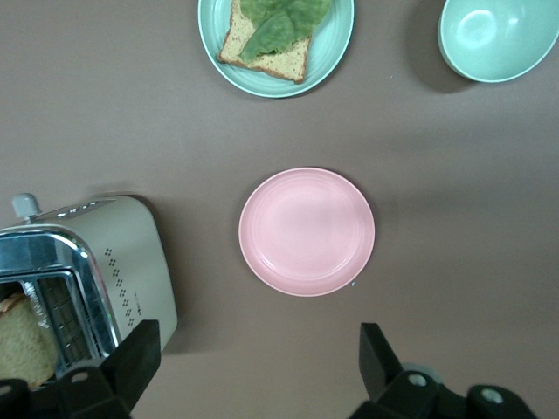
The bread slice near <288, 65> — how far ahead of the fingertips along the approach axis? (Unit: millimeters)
Approximately 297 mm

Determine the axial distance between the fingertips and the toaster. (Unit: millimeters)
Approximately 197 mm

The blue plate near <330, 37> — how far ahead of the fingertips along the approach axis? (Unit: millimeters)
Approximately 305 mm

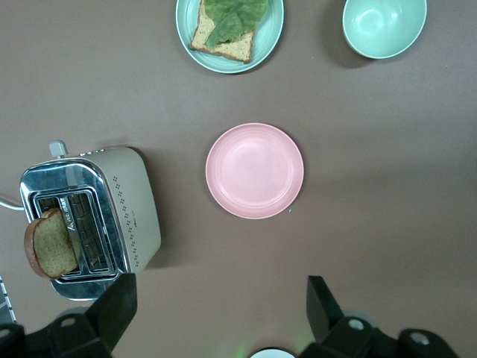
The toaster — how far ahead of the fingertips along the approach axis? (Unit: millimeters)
Approximately 294 mm

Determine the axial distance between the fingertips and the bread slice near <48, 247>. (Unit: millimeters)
Approximately 289 mm

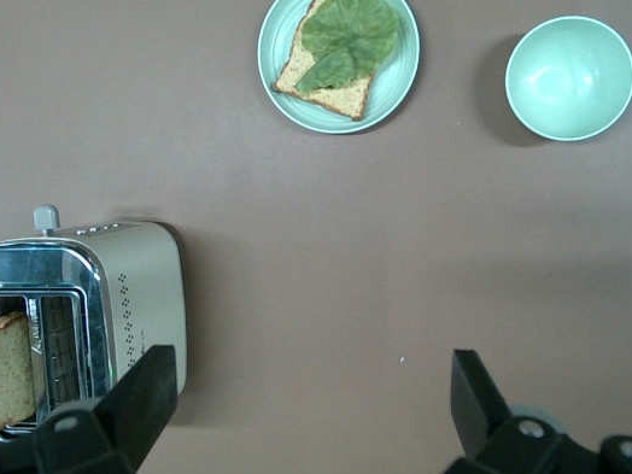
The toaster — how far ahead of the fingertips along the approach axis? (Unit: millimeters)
Approximately 293 mm

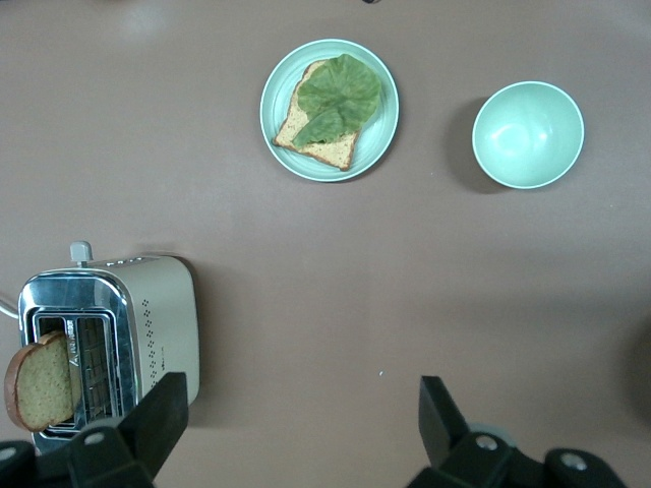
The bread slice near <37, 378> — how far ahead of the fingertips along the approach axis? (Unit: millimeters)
Approximately 281 mm

